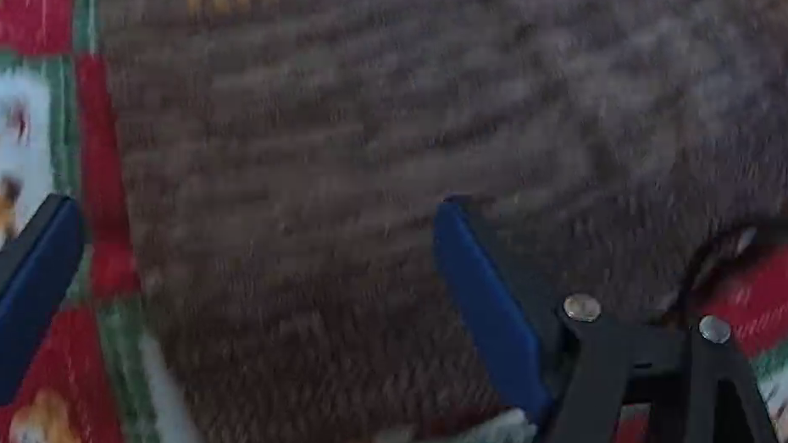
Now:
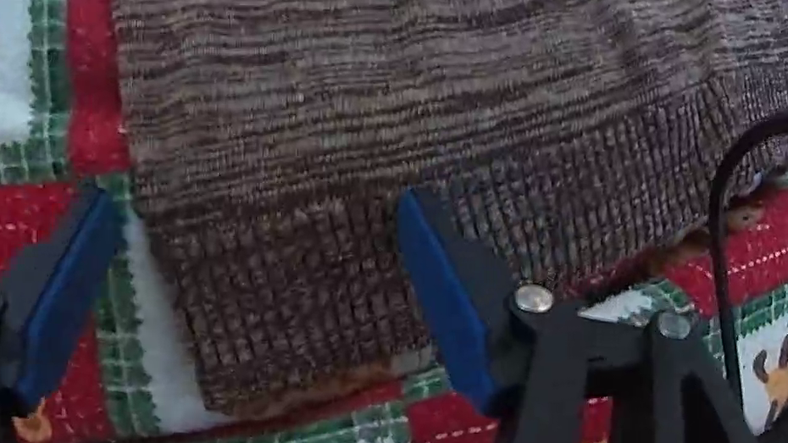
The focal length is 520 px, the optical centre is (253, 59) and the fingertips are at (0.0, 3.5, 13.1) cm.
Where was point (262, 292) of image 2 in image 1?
[255, 390]
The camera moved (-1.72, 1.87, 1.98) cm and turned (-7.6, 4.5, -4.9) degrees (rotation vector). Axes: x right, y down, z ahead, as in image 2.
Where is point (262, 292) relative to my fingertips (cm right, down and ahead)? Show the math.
Match in image 1: (255, 390)
Lens distortion: noticeable, but triangulation still works here
Without the rotation = (255, 390) rotated by (7.6, -4.5, 4.9) degrees = (192, 299)
Parallax in x = 192 - 262 = -70 px
Pixels from centre = 192 - 253 = -61 px
Depth = (focal length * move right - pixels from centre * move ahead) / parallax = (520 * (-1.72) - (-61) * 1.98) / (-70) = (-894.4 - (-120.78)) / (-70) = -773.62 / (-70) = 11.1 cm
Right of the camera ≈ 0.2 cm
Down from the camera ≈ 5.3 cm
From the fingertips = (right, down, depth) - fingertips = (0.2, 5.3, 11.1) - (0.0, 3.5, 13.1) = (0.2, 1.8, -2.0) cm
Between the fingers? maybe
